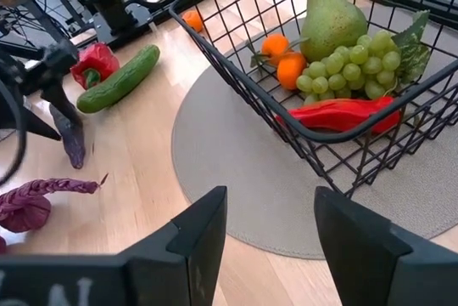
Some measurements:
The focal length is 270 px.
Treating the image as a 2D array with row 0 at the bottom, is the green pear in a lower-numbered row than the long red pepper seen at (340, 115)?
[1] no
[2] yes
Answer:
[1] no
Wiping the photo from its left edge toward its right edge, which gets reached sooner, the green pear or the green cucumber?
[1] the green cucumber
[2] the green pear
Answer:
[1] the green cucumber
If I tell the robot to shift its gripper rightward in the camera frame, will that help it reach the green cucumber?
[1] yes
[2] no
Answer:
[2] no
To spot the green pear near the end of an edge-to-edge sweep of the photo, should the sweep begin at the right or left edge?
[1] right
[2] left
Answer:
[2] left
